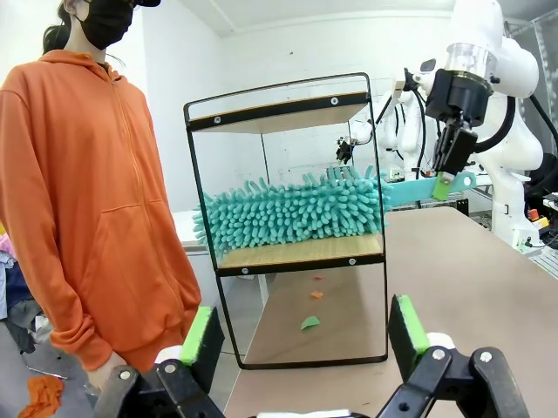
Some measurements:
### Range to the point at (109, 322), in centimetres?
47.8 centimetres.

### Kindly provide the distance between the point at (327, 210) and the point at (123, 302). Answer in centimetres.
39.1 centimetres.

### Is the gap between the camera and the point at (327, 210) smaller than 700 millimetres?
Yes.

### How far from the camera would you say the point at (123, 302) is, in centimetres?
49.7 centimetres.

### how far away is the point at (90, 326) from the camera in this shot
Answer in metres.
0.436 metres.

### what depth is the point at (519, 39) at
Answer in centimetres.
274.4 centimetres.

